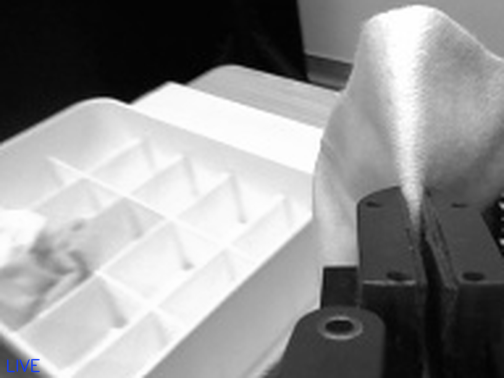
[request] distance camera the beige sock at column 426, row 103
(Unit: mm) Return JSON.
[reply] {"answer_mm": 114}
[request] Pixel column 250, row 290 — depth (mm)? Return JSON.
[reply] {"answer_mm": 332}
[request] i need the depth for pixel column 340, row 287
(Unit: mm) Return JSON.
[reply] {"answer_mm": 91}
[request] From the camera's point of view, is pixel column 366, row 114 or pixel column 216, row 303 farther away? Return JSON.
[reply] {"answer": "pixel column 216, row 303"}
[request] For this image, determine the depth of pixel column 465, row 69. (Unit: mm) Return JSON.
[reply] {"answer_mm": 119}
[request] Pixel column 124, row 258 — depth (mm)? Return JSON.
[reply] {"answer_mm": 413}
